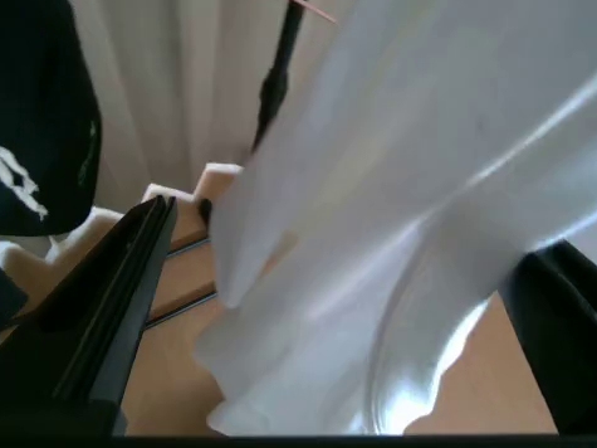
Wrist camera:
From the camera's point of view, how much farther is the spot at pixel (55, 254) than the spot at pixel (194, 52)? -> roughly 409 millimeters
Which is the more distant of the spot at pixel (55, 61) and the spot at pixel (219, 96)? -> the spot at pixel (219, 96)
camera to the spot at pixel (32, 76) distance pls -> roughly 406 millimeters
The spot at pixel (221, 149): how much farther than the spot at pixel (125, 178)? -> roughly 201 millimeters
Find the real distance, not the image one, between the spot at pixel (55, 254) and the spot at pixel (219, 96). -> roughly 677 millimeters
